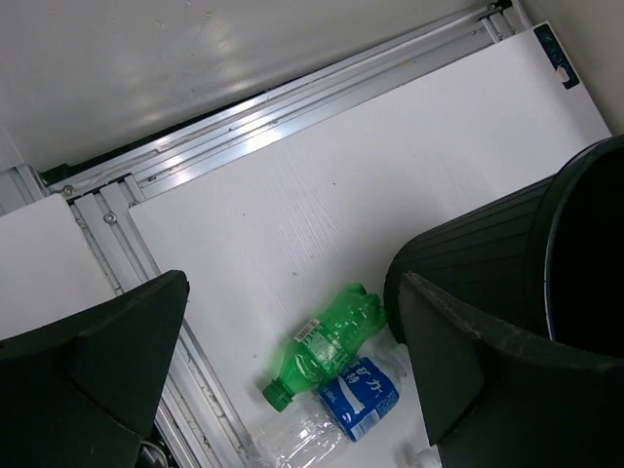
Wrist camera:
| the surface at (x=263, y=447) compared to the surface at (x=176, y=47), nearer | surface at (x=176, y=47) |
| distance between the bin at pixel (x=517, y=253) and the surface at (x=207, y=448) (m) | 0.37 |
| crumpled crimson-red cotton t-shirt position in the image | not found |
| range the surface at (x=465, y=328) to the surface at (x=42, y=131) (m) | 0.42 |
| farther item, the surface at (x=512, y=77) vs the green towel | no green towel in view |
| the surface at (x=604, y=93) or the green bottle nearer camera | green bottle |
